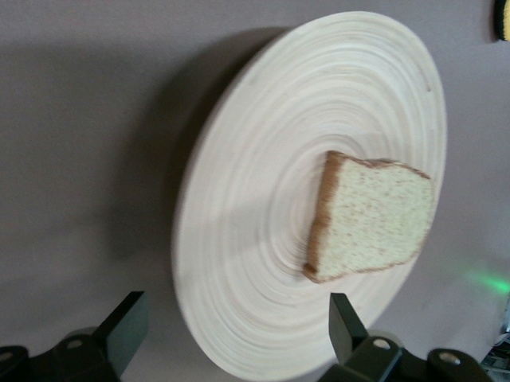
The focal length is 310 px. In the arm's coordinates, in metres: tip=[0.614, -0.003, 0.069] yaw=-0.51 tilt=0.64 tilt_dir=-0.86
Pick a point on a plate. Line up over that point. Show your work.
Plate: at (264, 239)
Going straight down, the gripper lands at: (202, 275)
Offset right in the image ≈ 0.063 m
Offset up in the image ≈ 0.000 m
Image right, in the arm's axes = (cos(yaw), sin(yaw)) = (cos(-0.51), sin(-0.51)) = (0.873, -0.488)
Image up, in the arm's axes = (-sin(yaw), cos(yaw)) = (0.488, 0.873)
Move = offset right × image right + offset up × image up = 0.063 × (0.873, -0.488) + 0.000 × (0.488, 0.873) = (0.055, -0.031) m
Target = tip + move = (0.614, -0.003) + (0.055, -0.031) = (0.669, -0.034) m
Distance to move = √(0.055² + (-0.031)²) = 0.063 m
Already lined up (within 0.02 m)? 0.063 ≥ 0.02, so no
